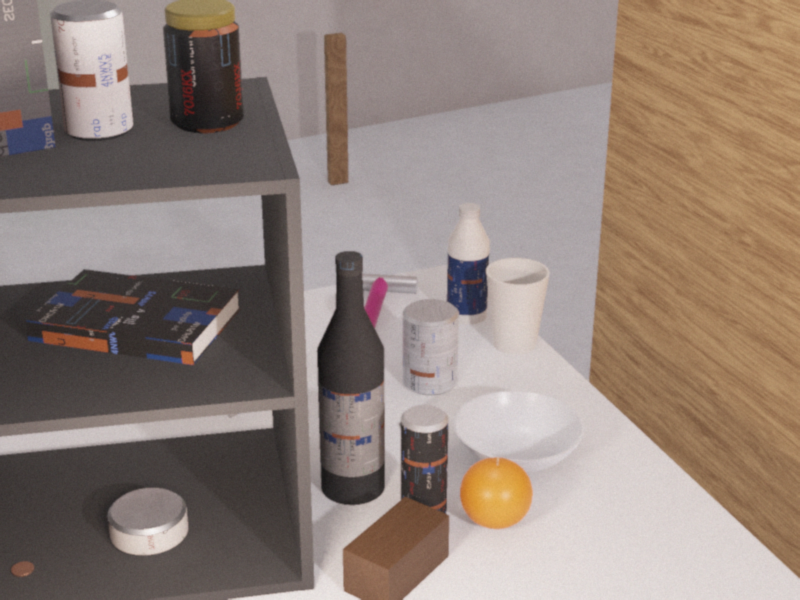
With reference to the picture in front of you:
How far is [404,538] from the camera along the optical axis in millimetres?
1381

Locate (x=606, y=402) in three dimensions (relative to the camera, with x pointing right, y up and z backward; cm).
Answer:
(27.1, -13.5, -172.9)

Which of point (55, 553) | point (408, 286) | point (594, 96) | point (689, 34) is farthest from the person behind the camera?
point (594, 96)

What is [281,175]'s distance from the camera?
1188 mm

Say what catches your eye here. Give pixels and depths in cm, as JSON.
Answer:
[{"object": "bottle", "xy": [351, 394], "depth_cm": 145.8}, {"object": "can", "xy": [92, 69], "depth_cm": 123.0}]

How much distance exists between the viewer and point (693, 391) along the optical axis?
6.658ft

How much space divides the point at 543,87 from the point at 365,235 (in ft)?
4.556

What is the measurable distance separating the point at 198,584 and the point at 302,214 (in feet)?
8.183

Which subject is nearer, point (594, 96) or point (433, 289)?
point (433, 289)

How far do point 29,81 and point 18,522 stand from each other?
529 mm

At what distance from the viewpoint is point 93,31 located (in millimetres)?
1215

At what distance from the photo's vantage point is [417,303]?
1.740 m

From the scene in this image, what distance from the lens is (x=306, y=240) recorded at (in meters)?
3.652

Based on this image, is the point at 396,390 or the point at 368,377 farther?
the point at 396,390

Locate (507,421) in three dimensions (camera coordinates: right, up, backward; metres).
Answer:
(0.136, -0.153, -1.662)

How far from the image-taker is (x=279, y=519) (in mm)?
1481

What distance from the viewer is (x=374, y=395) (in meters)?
1.471

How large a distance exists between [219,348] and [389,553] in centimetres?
27.6
